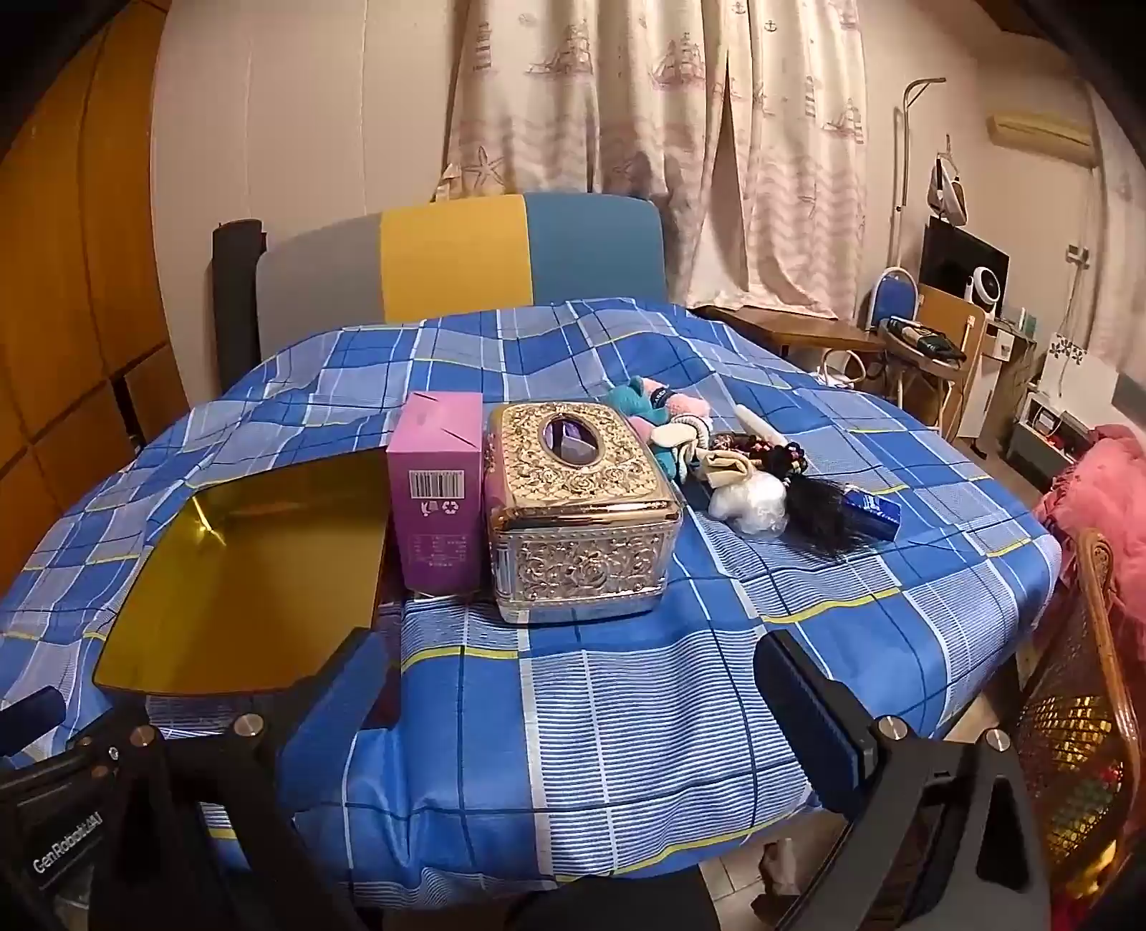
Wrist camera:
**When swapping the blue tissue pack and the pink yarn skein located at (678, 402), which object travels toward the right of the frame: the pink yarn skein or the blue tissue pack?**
the pink yarn skein

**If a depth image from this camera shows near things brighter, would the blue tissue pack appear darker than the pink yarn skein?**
no

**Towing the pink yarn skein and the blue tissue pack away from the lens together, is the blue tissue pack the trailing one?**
yes

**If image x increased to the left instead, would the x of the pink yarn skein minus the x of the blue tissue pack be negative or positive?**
positive

